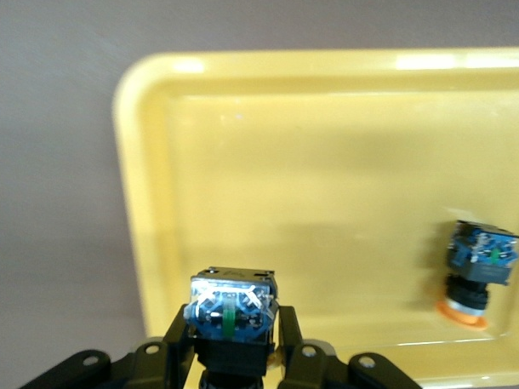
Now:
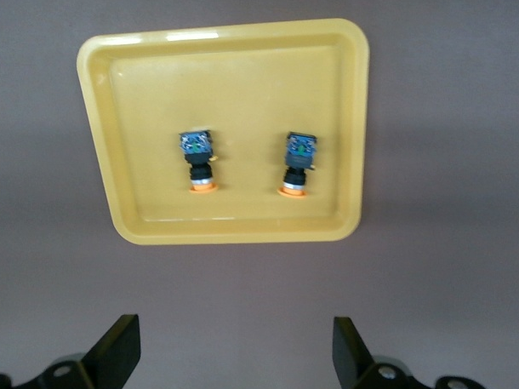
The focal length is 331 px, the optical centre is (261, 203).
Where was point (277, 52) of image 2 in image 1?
[461, 97]
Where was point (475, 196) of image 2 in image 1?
out of view
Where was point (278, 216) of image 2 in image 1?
[417, 342]
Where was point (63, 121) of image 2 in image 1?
[70, 198]
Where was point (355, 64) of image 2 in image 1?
out of view
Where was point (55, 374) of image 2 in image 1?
on the gripper
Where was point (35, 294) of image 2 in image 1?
out of view
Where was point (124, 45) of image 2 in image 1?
[214, 73]
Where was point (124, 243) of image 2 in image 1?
out of view
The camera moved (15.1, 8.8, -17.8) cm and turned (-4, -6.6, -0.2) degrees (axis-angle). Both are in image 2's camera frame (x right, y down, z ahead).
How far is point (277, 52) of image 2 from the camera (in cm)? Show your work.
In image 1: (461, 97)
Lens distortion: small
Corrected for the turn = (461, 97) rotated by (4, 6.6, 0.2) degrees = (524, 62)
Shift in x = 524 - 277 = 247 px
Pixels from centre = 524 - 261 = 263 px
Depth = (focal length * move right - pixels from centre * move ahead) / shift = (331 * 15.1 - 263 * (-17.8)) / 247 = (4998.1 - (-4681.4)) / 247 = 9679.5 / 247 = 39.2 cm
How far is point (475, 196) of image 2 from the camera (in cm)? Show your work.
In image 1: out of view, so can't triangulate
Estimated depth ≈ 43.6 cm
